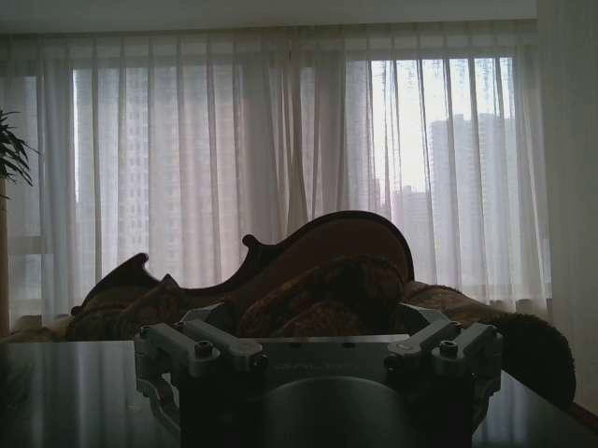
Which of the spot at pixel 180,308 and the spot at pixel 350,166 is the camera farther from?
The spot at pixel 350,166
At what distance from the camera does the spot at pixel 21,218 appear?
242 centimeters
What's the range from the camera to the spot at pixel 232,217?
242 centimeters
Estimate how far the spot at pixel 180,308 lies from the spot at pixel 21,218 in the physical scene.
171 centimeters
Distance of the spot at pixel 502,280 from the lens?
241 centimeters
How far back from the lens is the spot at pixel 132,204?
242 centimeters
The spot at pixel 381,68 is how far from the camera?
246 centimeters
